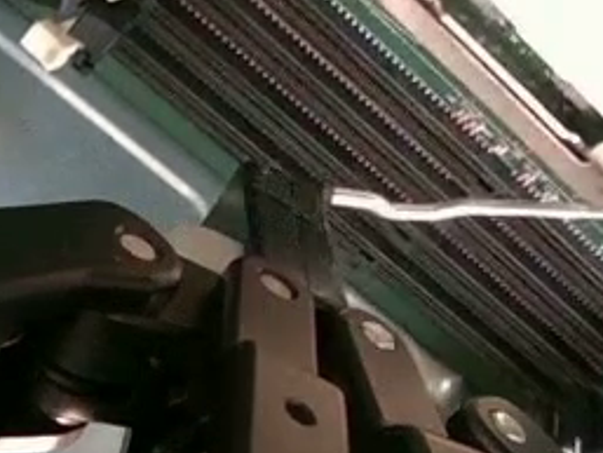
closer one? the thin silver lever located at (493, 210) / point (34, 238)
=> point (34, 238)
